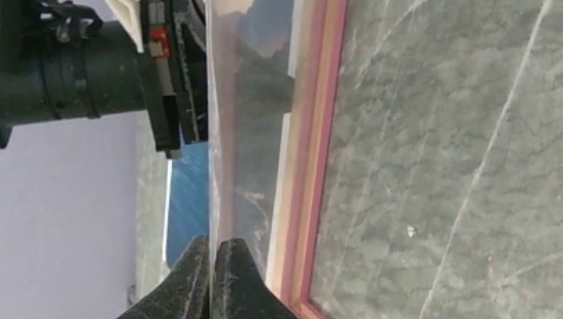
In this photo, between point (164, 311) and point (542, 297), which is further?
point (542, 297)

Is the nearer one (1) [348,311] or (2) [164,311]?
(2) [164,311]

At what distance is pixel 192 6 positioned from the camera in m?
0.331

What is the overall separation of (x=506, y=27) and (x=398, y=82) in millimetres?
76

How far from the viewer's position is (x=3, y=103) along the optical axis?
0.340m

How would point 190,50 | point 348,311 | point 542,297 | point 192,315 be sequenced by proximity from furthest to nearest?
point 348,311
point 190,50
point 542,297
point 192,315

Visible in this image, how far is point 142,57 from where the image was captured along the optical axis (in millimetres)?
328

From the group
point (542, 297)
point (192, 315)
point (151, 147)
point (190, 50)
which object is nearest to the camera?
point (192, 315)

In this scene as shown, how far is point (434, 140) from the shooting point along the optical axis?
1.021ft

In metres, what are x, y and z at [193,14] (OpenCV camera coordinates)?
(-0.049, -0.080, 0.330)

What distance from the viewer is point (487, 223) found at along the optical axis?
279 millimetres

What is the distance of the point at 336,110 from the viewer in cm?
39.2

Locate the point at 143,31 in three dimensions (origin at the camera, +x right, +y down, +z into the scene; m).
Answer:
(-0.074, -0.068, 0.319)

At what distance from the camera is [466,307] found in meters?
0.291

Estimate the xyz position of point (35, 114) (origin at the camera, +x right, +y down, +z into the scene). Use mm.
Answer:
(-147, -27, 349)

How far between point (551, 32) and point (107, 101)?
0.771 ft

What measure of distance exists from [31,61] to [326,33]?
18.1cm

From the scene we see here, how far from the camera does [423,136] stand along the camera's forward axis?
318 mm

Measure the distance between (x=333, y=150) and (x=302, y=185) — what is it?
0.033 metres

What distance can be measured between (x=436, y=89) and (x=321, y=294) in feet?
0.554

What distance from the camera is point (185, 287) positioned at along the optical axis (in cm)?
10.4

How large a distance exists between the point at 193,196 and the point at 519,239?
416 millimetres
